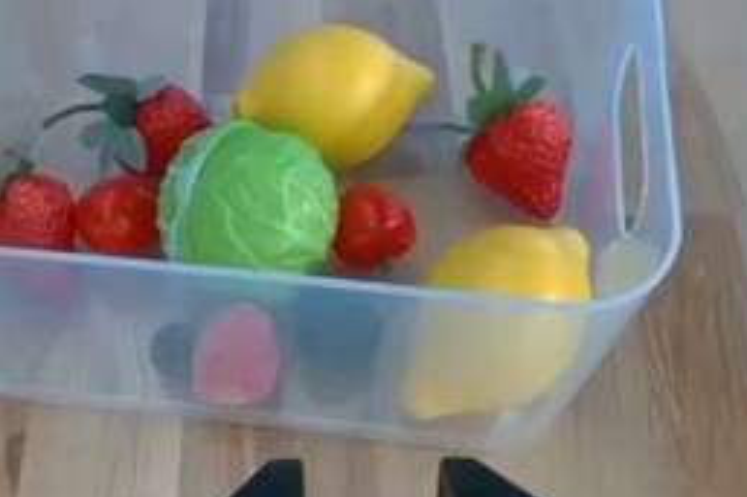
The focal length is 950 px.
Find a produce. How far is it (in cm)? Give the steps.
Location: (338, 88)
Endpoints: (269, 51), (396, 133)
Size in the image = sqrt((396 - 269)^2 + (133 - 51)^2) = 151 px
Physical size ≈ 4.6 cm
Distance = focal length * physical size / size in the image = 950 * 4.6 / 151 = 28.9 cm
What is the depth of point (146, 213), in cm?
28.4
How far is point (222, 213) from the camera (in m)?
0.252
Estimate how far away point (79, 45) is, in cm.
33.9
